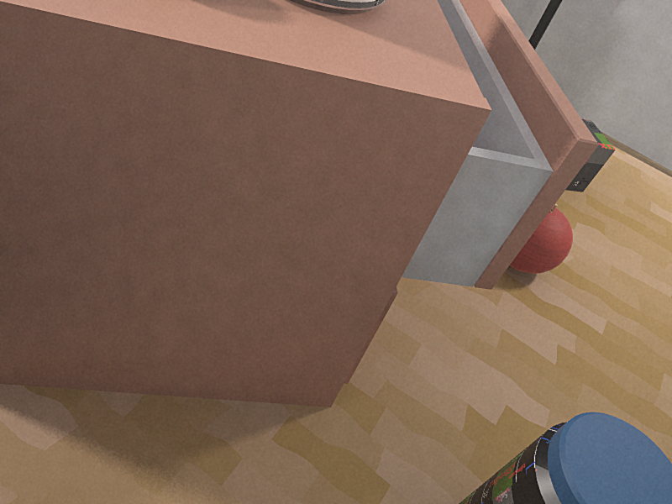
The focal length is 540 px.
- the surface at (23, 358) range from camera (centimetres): 34.2
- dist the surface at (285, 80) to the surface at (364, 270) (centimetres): 12.3
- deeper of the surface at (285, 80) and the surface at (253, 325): surface at (253, 325)
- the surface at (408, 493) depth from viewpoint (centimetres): 38.5
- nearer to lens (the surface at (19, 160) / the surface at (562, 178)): surface at (19, 160)
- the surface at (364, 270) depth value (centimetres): 30.1
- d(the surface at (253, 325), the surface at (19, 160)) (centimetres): 15.6
